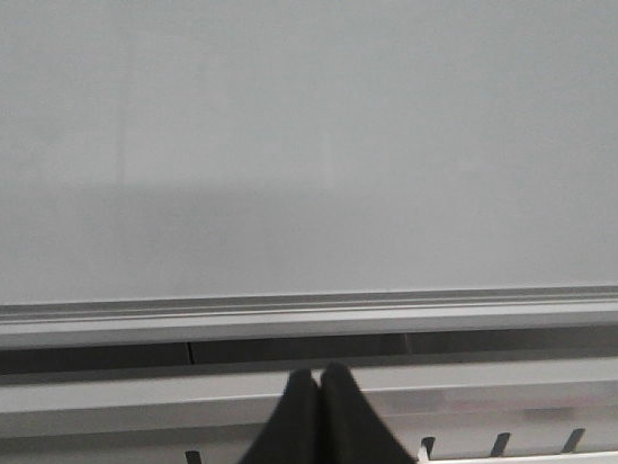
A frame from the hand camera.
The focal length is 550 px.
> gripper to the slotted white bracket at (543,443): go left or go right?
right
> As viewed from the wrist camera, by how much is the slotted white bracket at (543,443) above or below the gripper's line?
down: 0.135m
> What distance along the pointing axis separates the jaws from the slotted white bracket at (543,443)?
approximately 0.155m
